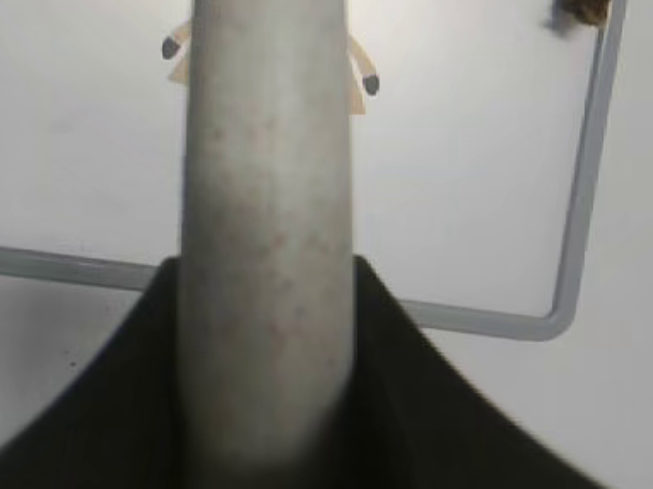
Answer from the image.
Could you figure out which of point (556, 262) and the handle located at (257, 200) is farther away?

Point (556, 262) is the farther one.

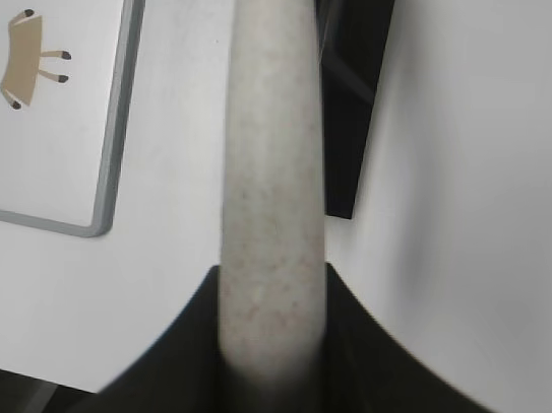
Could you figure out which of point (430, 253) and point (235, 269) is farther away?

Point (430, 253) is the farther one.

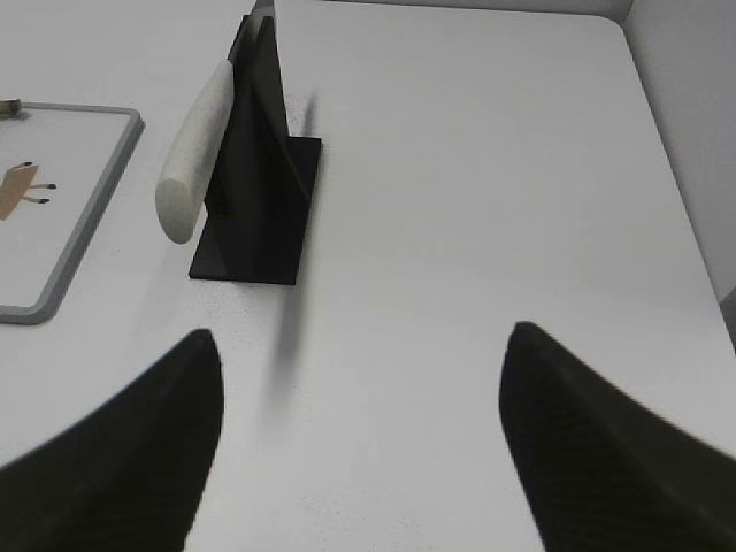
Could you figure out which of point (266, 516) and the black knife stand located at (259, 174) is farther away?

The black knife stand located at (259, 174) is the farther one.

